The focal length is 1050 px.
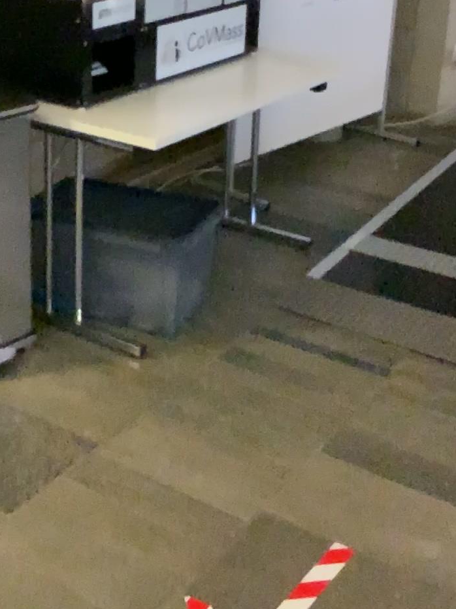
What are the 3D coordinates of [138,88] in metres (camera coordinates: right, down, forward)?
(-0.27, -0.66, 3.17)

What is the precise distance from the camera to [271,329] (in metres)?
3.37

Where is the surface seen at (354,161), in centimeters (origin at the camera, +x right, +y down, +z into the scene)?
(58, -64, 478)

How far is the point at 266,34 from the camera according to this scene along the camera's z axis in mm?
4516

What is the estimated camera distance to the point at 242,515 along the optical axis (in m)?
2.50

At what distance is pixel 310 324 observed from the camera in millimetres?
3406

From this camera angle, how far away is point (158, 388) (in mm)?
3003

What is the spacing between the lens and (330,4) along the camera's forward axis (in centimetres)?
453

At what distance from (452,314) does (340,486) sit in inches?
41.9

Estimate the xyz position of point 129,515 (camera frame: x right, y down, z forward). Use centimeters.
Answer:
(-23, 48, 248)

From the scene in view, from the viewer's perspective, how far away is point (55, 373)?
304cm

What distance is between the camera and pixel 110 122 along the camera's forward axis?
9.44 ft

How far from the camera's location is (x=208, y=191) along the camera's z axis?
158 inches
